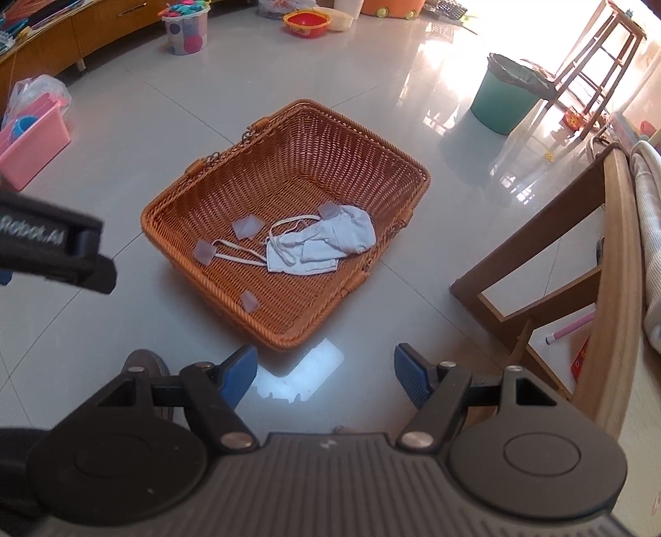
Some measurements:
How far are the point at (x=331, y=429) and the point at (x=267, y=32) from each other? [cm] I'd say 153.5 cm.
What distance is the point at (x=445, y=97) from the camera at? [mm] Around 1024 mm.
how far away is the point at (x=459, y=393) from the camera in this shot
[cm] Estimated at 7.3 cm.
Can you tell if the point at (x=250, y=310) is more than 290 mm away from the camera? Yes.
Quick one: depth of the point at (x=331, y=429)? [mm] The depth is 515 mm.
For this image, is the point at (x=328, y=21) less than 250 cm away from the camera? Yes.
